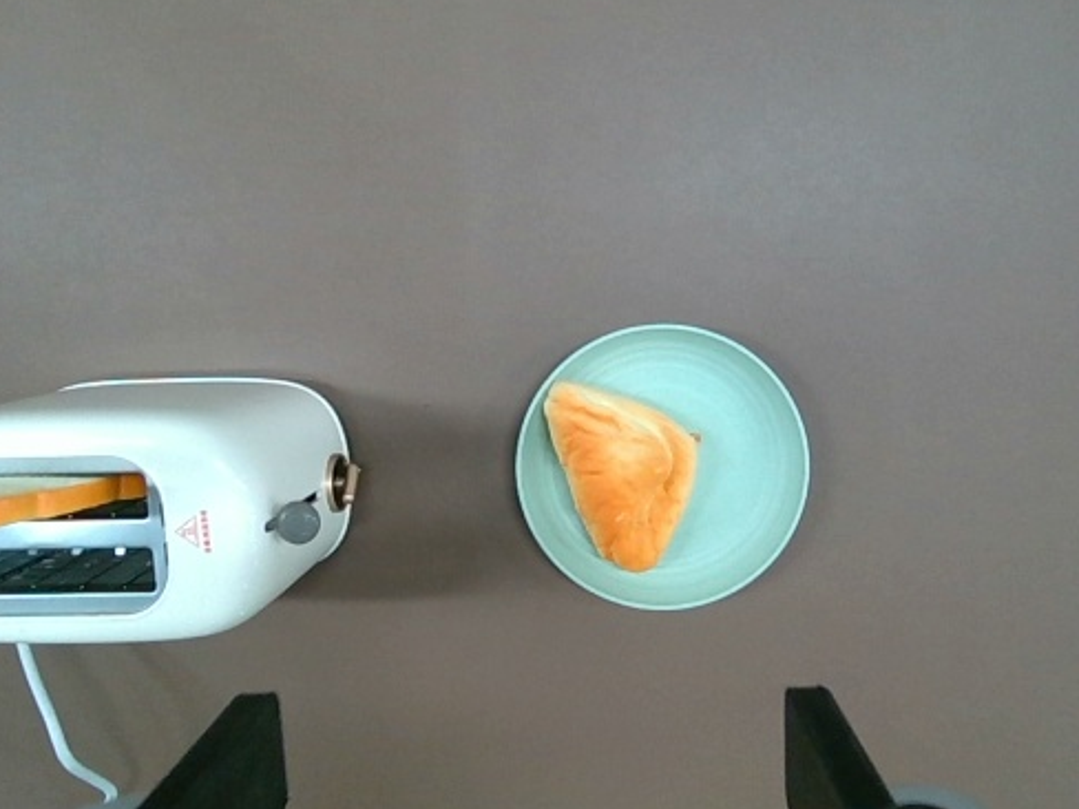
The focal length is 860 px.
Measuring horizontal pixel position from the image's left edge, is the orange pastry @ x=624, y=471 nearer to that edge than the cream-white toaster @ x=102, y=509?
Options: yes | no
no
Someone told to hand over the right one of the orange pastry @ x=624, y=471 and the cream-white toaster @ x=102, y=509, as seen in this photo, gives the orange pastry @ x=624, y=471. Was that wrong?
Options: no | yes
no
